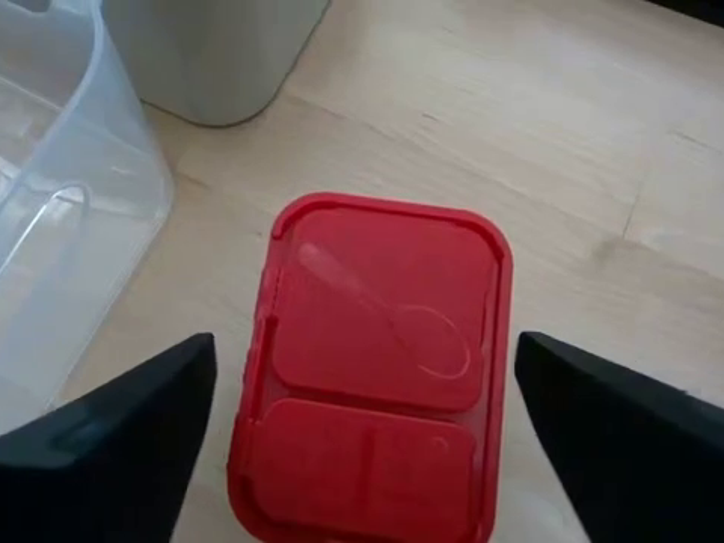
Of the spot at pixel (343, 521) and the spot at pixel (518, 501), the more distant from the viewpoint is the spot at pixel (518, 501).
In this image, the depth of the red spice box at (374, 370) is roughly 3.6 inches.
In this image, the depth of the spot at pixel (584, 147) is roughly 7.5 inches.
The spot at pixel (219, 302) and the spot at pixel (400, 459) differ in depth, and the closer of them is the spot at pixel (400, 459).
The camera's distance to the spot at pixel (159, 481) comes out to 2.9 inches.
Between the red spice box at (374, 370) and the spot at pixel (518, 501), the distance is 4.0 inches.
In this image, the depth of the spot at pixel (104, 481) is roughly 2.3 inches.
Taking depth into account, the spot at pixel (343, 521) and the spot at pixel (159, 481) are 1.3 inches apart.
